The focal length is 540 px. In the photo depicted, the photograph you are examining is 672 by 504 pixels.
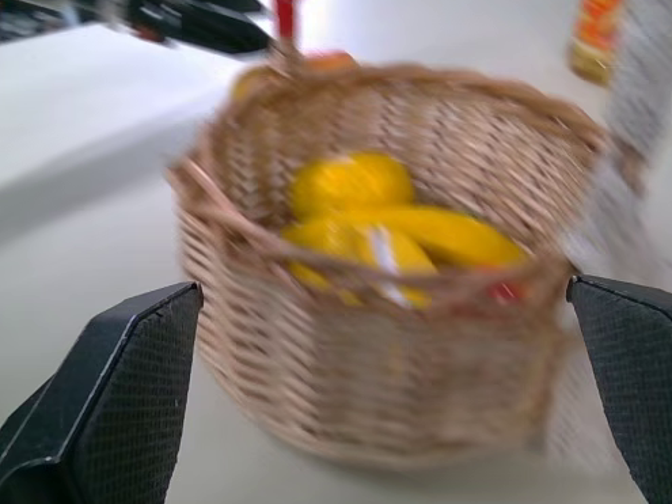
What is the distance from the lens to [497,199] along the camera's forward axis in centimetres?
30.8

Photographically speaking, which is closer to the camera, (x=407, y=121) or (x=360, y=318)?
(x=360, y=318)

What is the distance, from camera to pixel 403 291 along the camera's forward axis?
161 mm

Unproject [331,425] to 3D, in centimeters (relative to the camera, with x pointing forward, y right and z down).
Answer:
(19.9, -0.2, 6.5)

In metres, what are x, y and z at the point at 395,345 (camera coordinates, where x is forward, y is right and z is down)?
(0.168, 0.019, 0.030)

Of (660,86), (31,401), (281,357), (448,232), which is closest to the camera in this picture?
(31,401)

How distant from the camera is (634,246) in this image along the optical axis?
0.152m

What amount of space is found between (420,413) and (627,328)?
0.369 ft

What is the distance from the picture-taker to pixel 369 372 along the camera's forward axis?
0.581ft

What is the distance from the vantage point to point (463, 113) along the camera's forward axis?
30.3 cm

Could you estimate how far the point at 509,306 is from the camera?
160 mm

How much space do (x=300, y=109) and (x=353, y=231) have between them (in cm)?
8.3

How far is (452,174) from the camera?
12.65 inches

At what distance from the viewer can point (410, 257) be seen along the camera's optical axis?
247 millimetres

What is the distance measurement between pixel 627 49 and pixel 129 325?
136 millimetres

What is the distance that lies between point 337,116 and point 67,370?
0.856 feet

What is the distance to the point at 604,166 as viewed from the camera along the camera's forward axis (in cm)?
15.0

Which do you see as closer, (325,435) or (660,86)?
(660,86)

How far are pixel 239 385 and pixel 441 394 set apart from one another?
0.084 metres

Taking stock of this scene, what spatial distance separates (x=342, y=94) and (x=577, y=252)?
18.2 centimetres

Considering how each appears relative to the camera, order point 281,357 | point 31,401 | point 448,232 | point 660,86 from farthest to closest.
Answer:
point 448,232
point 281,357
point 660,86
point 31,401

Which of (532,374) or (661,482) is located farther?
(532,374)

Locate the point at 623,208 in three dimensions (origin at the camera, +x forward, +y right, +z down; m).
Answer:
(0.149, 0.080, -0.012)
